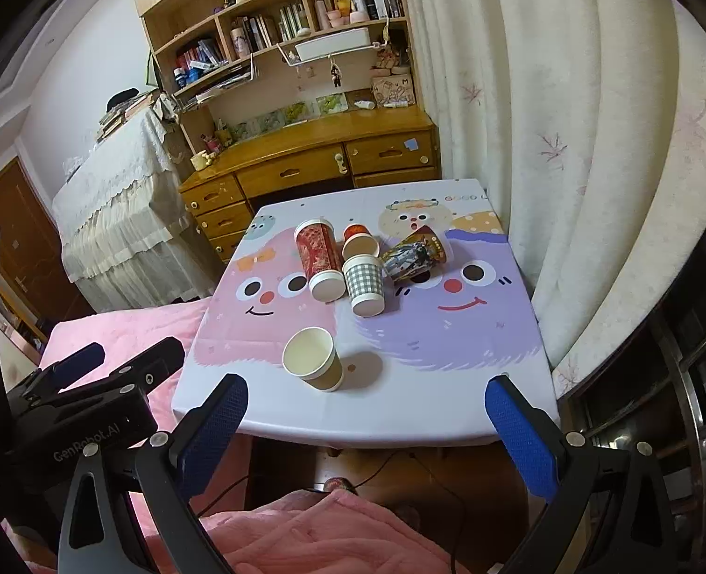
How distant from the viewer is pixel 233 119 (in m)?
1.482

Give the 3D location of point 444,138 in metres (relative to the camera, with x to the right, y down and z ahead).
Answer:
(0.319, -0.530, 0.887)

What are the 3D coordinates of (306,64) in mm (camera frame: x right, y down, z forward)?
(-276, -1250, 1241)

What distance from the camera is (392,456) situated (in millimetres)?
928

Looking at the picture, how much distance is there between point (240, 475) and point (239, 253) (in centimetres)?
69.7

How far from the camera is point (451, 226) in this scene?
63.0 cm

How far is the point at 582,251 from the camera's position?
251 millimetres

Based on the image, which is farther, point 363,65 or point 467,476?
point 363,65

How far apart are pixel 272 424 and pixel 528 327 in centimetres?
45.1

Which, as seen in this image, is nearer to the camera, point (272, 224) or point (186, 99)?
point (272, 224)

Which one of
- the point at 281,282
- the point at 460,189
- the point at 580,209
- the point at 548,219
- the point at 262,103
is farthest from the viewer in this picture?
the point at 262,103

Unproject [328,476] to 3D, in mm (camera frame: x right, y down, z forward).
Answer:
(-102, 718, 919)

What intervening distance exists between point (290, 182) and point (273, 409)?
1.042m

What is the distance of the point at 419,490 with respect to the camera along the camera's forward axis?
813mm

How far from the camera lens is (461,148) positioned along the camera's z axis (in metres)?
0.726

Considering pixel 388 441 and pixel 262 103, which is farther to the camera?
pixel 262 103

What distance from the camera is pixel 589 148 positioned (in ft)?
0.673

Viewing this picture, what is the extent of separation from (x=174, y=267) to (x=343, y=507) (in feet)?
5.568

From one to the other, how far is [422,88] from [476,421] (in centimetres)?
128.4

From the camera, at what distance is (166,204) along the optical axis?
1291 mm

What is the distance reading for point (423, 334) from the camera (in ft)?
1.510

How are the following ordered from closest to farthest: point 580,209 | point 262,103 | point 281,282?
point 580,209, point 281,282, point 262,103

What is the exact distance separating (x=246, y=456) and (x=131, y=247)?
1.420 metres
